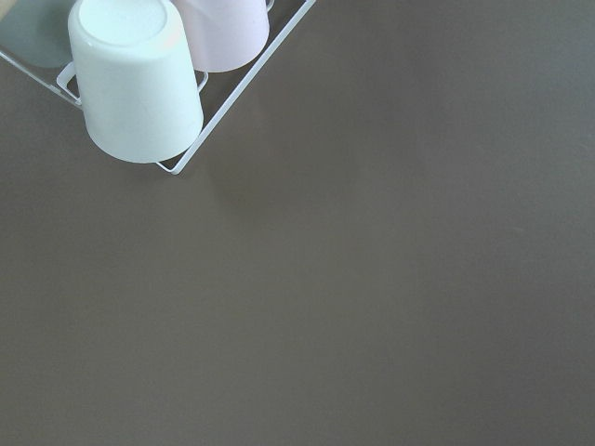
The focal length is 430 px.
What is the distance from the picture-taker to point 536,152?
1.226ft

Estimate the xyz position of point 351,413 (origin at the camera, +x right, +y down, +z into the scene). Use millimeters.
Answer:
(45, 156, 360)

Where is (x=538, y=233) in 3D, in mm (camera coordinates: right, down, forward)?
(206, 7, 369)

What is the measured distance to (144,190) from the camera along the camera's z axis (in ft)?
1.229

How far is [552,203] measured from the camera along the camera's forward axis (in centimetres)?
37.1

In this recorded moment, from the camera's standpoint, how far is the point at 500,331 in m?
0.364

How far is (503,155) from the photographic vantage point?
374 millimetres

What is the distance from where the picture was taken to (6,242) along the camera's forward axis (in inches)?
14.66

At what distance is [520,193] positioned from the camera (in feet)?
1.219

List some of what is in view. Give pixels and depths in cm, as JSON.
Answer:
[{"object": "white cup", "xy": [135, 84], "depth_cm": 22.8}]

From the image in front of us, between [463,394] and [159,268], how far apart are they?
0.277m

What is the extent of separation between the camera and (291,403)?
0.360 meters

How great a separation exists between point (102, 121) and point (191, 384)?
224 mm

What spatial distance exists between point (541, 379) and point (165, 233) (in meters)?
0.340

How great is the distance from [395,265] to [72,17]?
28.4 cm
